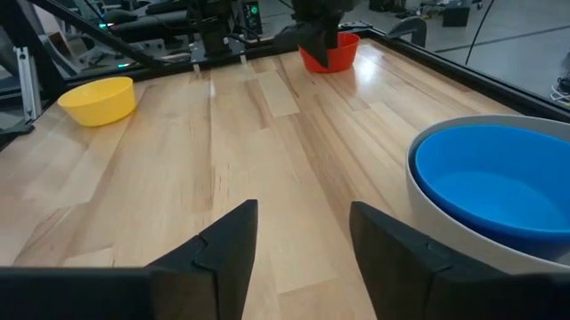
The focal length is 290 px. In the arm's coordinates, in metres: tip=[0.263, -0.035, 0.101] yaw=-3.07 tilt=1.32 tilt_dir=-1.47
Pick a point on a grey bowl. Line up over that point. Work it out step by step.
Grey bowl: pixel (419, 192)
Where the gripper would land: below the image
Offset right in the image ≈ 0.074 m
Offset up in the image ≈ 0.067 m
Image right, in the arm's axes = (cos(yaw), sin(yaw)) = (cos(-3.07), sin(-3.07)) = (-0.997, -0.072)
Image up, in the arm's axes = (-sin(yaw), cos(yaw)) = (0.072, -0.997)
Move = offset right * image right + offset up * image up = 0.074 * (-0.997, -0.072) + 0.067 * (0.072, -0.997) = (-0.069, -0.072) m
Goal = tip + move = (0.263, -0.035) + (-0.069, -0.072) = (0.194, -0.107) m
Length of the move = sqrt((-0.069)^2 + (-0.072)^2) = 0.100 m
Lined up to begin with (within 0.02 m)? 0.100 >= 0.02, so no
